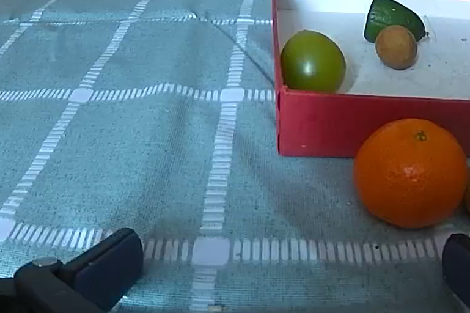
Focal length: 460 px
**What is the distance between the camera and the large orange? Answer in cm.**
15.6

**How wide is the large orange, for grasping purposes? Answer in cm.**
4.3

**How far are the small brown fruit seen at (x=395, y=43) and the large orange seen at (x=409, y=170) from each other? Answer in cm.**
12.2

